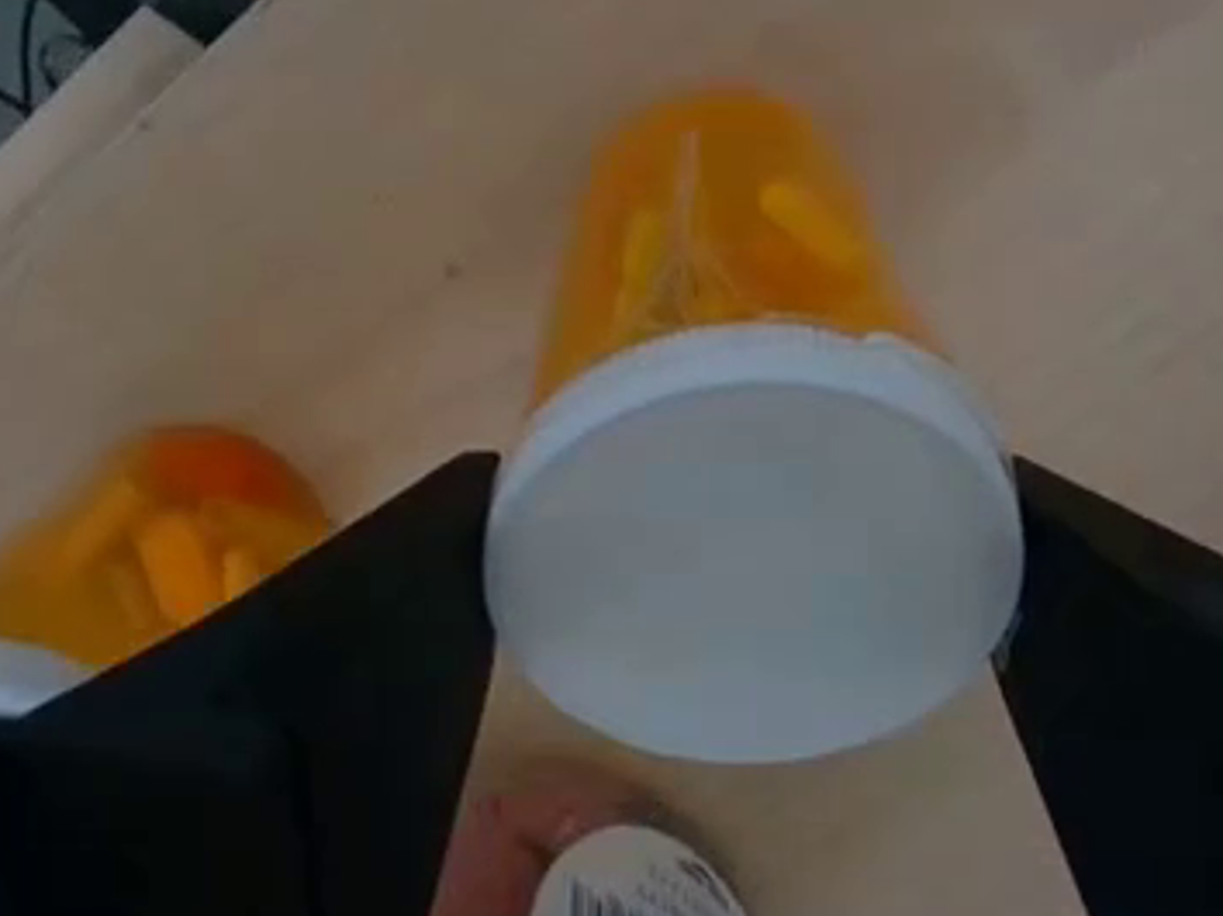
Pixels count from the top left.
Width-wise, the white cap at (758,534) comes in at 4.4 cm.
